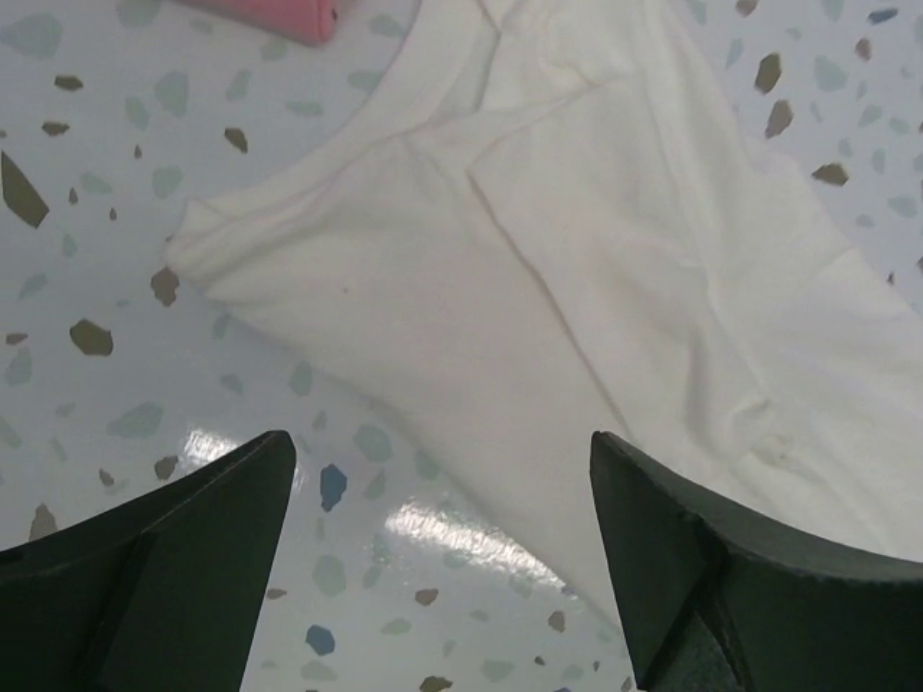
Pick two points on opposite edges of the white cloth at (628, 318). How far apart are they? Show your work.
Real span: about 22.9 cm
Edges: (452, 472), (798, 171)
Span in the image = sqrt((798 - 452)^2 + (472 - 171)^2) = 459 px
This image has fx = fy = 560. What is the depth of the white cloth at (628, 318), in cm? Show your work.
Distance from the camera = focal length * real span / span in the image = 560 * 22.9 / 459 = 27.9 cm
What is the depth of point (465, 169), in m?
0.260
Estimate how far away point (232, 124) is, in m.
0.247
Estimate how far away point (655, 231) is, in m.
0.273
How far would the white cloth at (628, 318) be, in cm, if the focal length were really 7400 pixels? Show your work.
Distance from the camera = focal length * real span / span in the image = 7400 * 22.9 / 459 = 369.2 cm
